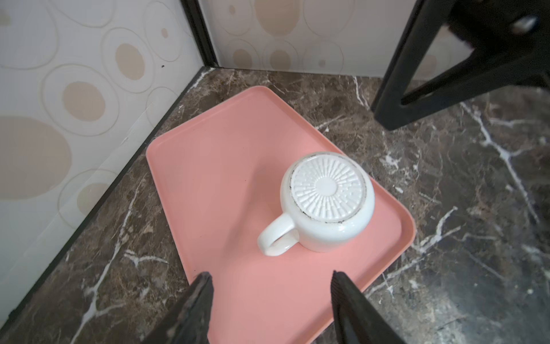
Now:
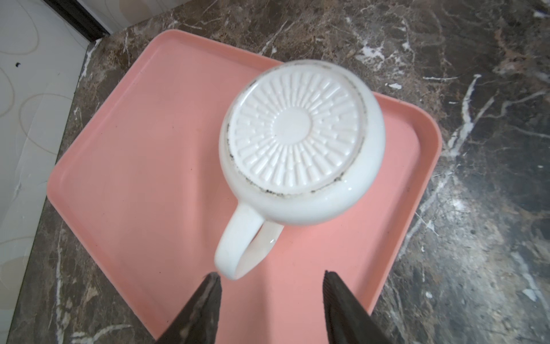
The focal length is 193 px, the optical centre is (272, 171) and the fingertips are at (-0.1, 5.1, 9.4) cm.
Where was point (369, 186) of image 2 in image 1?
[355, 235]
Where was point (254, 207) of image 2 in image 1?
[292, 217]
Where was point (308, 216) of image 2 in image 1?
[319, 234]
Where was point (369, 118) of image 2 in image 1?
[366, 200]
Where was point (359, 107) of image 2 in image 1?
[363, 193]
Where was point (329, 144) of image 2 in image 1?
[342, 204]
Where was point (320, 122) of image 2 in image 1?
[341, 191]
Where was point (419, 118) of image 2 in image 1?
[406, 216]
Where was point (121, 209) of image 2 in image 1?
[190, 184]
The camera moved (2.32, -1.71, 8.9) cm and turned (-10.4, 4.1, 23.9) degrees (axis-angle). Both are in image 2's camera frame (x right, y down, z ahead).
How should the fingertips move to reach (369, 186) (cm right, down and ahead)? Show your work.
Same point in image 1: (355, 235)
Lens distortion: small, but non-square pixels can throw off triangulation
Depth ≈ 9.3 cm
Right of the camera = (x − centre x) × depth ÷ focal length = (369 − 272) × 9.3 ÷ 193 = 4.7 cm
Down from the camera = (y − centre y) × depth ÷ focal length = (186 − 171) × 9.3 ÷ 193 = 0.7 cm
Offset = (right, down, depth) − fingertips = (4.7, 0.7, 9.3) − (-0.1, 5.1, 9.4) = (4.8, -4.4, -0.1) cm
Between the fingers? no
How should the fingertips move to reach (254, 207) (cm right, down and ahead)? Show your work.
Same point in image 1: (292, 217)
Lens distortion: small
Corrected for the turn = (292, 217) rotated by (10.4, -4.1, -23.9) degrees = (287, 173)
Parallax in y = 173 − 207 = -34 px
Pixels from centre = 173 − 171 = 2 px
Depth = (focal length × move down − pixels from centre × move ahead) ÷ parallax = (193 × (-1.71) − 2 × 8.9) ÷ (-34) = (-330.03 − 17.8) ÷ (-34) = -347.83 ÷ (-34) = 10.2 cm
Right of the camera = (x − centre x) × depth ÷ focal length = (254 − 272) × 10.2 ÷ 193 = -1.0 cm
Down from the camera = (y − centre y) × depth ÷ focal length = (207 − 171) × 10.2 ÷ 193 = 1.9 cm
Offset = (right, down, depth) − fingertips = (-1.0, 1.9, 10.2) − (-0.1, 5.1, 9.4) = (-0.9, -3.2, 0.8) cm
Between the fingers? no
